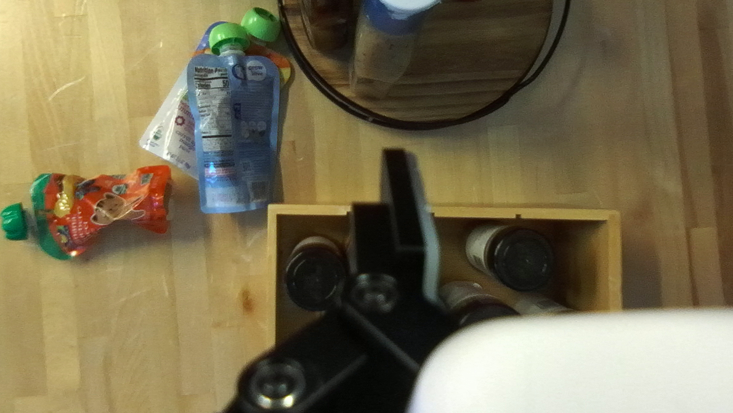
Give me the depth of the spot at pixel 683,211. Answer: Approx. 58.6 cm
Estimate depth: the spot at pixel 303,407. Answer: Approx. 10.3 cm
If I'm looking through this camera, how far away is the spot at pixel 328,404? Answer: Approx. 10.9 cm
